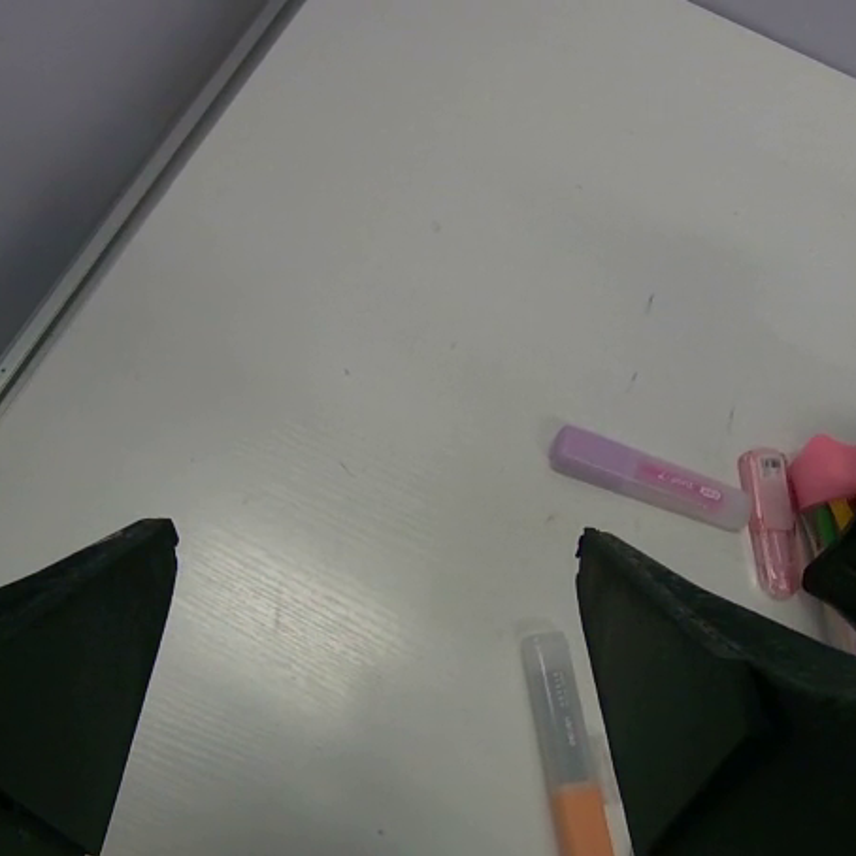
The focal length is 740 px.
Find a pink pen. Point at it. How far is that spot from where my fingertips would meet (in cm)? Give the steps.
Where the fingertips would meet: at (371, 542), depth ≈ 14.9 cm
Pink pen: at (764, 466), depth ≈ 42.3 cm
Ahead = object depth - fingertip depth = 42.3 - 14.9 = 27.4 cm
Right of the fingertips ≈ 21.4 cm
Down from the fingertips ≈ -1.2 cm
Total distance = √(ahead² + right² + down²) = √(27.4² + 21.4² + (-1.2)²) = 34.8 cm
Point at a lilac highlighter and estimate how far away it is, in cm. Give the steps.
Pixel: (587, 457)
Edge pixels: (553, 444), (747, 516)
Size in pixels = √((747 - 553)² + (516 - 444)²) = 207 px
Physical size ≈ 11.9 cm
Depth = focal length × physical size / size in pixels = 740 × 11.9 / 207 = 42.5 cm
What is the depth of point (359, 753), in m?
0.36
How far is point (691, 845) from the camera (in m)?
0.09
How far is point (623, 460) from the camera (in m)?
0.41
